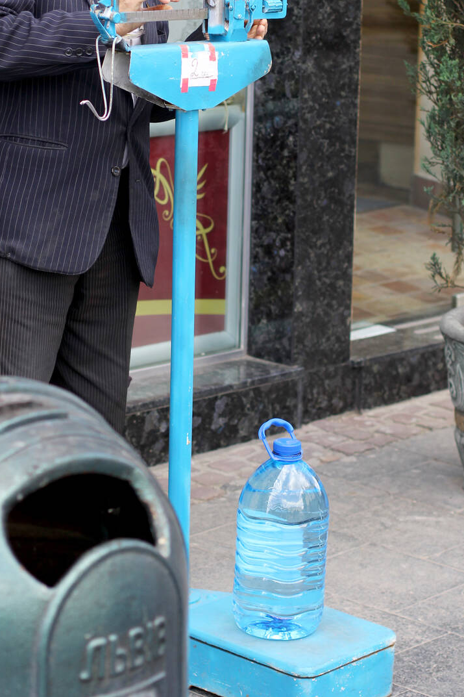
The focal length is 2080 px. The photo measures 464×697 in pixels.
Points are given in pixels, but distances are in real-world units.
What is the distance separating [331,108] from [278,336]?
3.65ft

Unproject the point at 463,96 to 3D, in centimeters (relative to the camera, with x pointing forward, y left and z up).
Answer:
(781, -87, 94)

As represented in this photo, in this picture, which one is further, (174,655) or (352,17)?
(352,17)

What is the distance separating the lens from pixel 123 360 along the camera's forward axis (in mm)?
5783

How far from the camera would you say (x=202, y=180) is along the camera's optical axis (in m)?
9.64

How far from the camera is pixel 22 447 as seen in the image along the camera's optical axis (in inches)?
95.2

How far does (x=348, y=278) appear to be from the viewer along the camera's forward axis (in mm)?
10082

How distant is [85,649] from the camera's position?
235cm

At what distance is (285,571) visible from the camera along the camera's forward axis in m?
5.65

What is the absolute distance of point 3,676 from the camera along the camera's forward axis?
2334 millimetres

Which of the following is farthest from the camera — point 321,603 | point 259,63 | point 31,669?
point 321,603

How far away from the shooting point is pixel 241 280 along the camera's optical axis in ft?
32.6

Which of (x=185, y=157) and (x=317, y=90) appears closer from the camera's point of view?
(x=185, y=157)

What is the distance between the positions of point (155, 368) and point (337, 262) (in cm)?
111

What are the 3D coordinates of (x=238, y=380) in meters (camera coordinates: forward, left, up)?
(9.35, -0.03, -0.15)

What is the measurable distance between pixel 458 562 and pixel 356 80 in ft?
10.6

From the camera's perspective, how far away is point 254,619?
18.3ft

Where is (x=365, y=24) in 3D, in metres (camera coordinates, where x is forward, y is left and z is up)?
(10.68, -0.69, 1.66)

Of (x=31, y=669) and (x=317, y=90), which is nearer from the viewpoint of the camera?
(x=31, y=669)

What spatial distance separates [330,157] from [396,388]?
1529 millimetres

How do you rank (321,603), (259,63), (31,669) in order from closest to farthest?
(31,669) < (259,63) < (321,603)

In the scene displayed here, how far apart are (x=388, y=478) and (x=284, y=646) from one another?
3.47m

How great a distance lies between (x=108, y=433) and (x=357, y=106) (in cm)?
729
